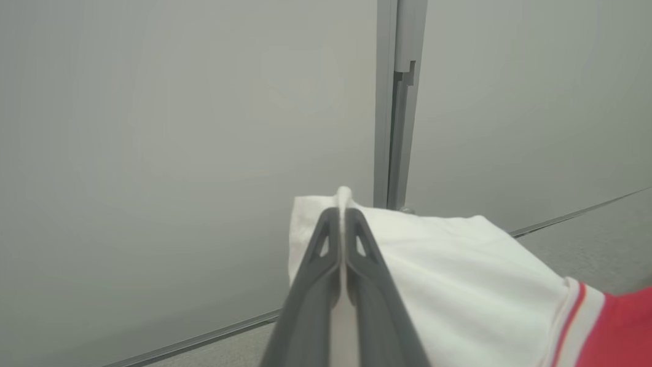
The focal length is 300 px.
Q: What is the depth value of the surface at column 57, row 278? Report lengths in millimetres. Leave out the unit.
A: 367
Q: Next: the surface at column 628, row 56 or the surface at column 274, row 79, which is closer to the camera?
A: surface at column 274, row 79
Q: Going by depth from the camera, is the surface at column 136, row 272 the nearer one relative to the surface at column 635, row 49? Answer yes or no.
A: yes
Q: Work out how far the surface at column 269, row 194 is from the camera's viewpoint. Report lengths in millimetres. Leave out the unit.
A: 411
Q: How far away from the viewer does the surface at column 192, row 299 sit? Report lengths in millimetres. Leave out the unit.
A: 447
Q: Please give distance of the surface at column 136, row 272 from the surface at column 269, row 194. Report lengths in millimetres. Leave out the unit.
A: 198
